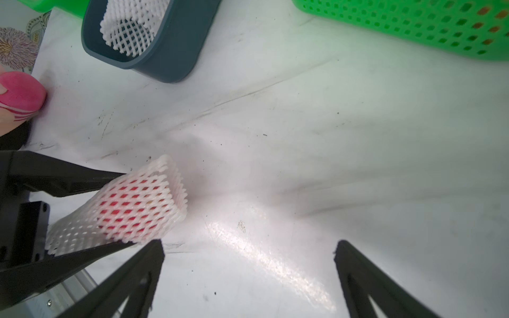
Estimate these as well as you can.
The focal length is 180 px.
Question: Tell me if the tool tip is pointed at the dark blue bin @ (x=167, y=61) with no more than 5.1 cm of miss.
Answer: no

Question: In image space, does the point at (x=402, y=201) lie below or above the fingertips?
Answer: above

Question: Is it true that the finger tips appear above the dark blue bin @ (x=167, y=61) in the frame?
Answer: no

